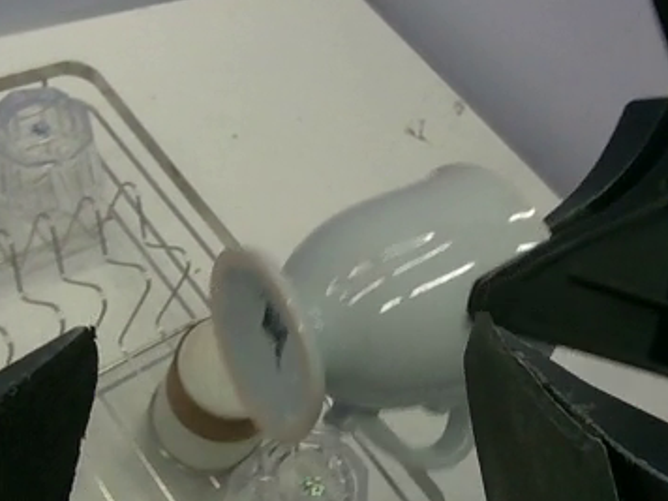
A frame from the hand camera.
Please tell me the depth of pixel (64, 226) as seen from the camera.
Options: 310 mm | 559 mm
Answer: 559 mm
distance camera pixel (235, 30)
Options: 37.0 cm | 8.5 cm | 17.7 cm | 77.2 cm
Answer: 77.2 cm
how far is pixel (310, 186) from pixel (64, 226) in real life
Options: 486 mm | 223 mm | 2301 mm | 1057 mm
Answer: 223 mm
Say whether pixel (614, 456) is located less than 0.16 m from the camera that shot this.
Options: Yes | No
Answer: Yes
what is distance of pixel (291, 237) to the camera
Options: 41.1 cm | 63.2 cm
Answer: 63.2 cm
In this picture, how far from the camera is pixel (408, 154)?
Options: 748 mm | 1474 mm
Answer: 748 mm
